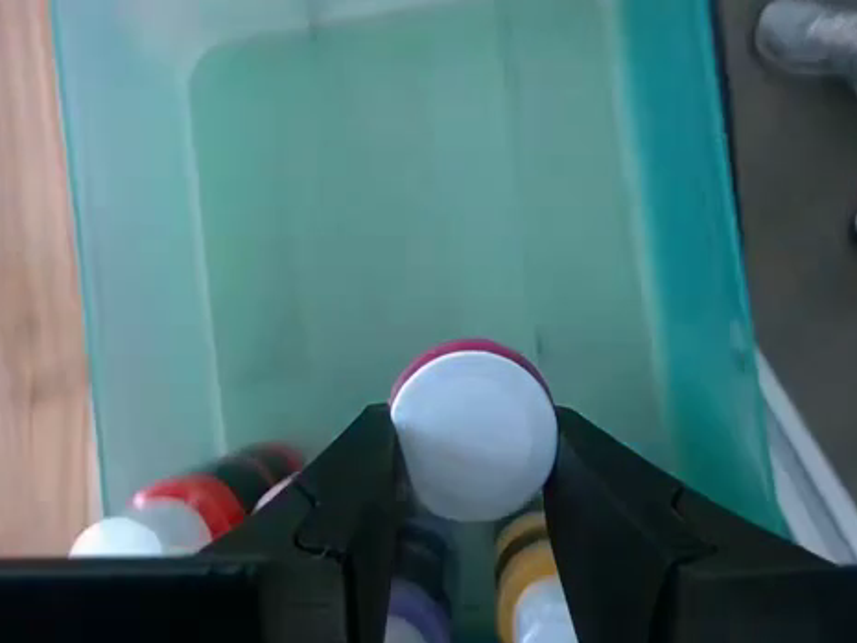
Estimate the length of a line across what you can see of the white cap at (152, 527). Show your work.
Actual span: about 2.8 cm
Opposite edges: (85, 529), (206, 527)
Apparent span = sqrt((206 - 85)^2 + (529 - 527)^2) = 121 px
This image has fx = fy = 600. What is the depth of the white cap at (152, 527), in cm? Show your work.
Depth = focal length * actual span / apparent span = 600 * 2.8 / 121 = 13.9 cm
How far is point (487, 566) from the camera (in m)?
0.22
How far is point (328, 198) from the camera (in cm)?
23.7
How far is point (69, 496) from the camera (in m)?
0.25
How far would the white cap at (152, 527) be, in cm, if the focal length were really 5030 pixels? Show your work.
Depth = focal length * actual span / apparent span = 5030 * 2.8 / 121 = 116.4 cm
